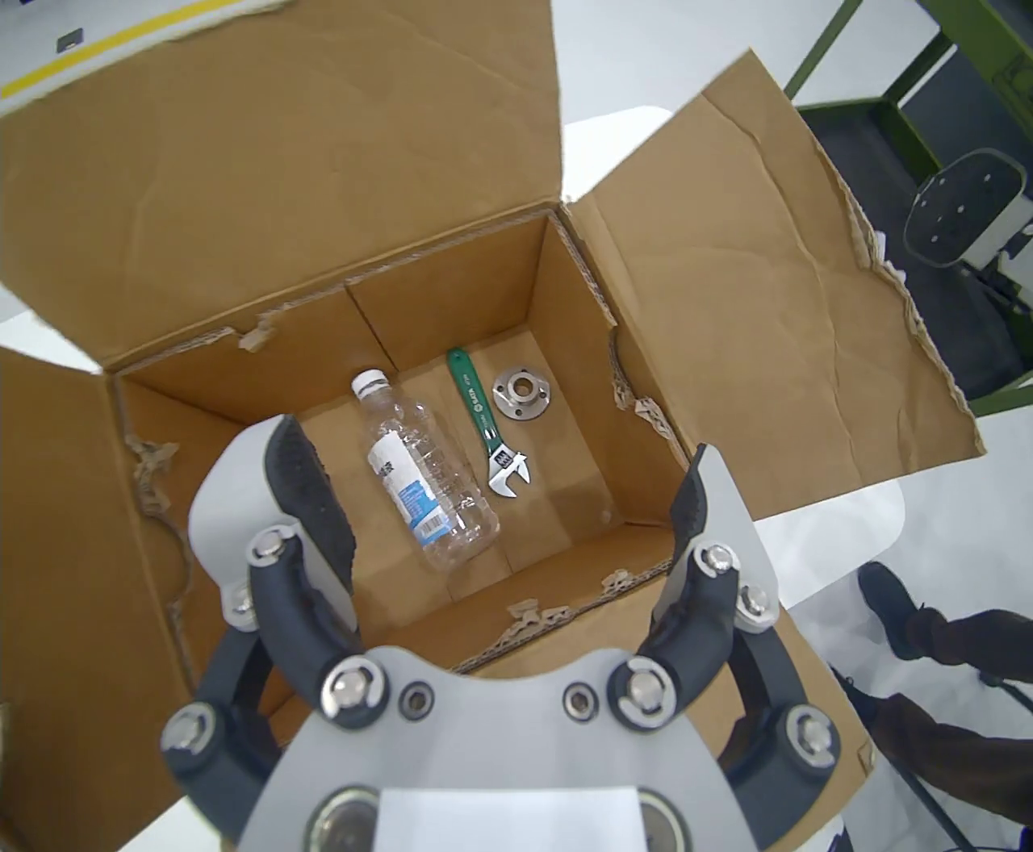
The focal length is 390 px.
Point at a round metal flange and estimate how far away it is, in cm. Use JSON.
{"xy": [521, 394], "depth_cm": 38.8}
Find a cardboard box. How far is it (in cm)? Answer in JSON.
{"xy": [256, 211], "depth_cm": 19.8}
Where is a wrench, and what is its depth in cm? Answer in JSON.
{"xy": [503, 462], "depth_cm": 36.7}
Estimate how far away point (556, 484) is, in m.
0.37
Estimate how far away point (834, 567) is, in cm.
37.6
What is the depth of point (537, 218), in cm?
26.1
